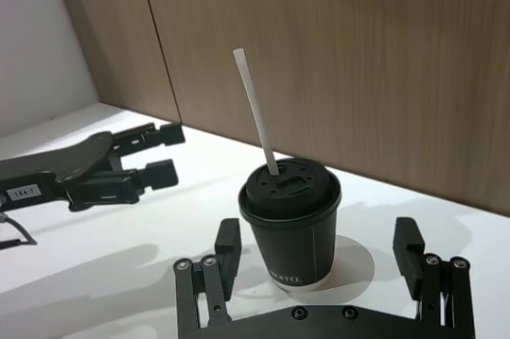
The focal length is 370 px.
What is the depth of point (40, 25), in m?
0.796
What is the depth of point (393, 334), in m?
0.114
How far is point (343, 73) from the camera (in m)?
0.457
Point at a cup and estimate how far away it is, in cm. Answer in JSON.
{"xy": [290, 224], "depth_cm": 29.1}
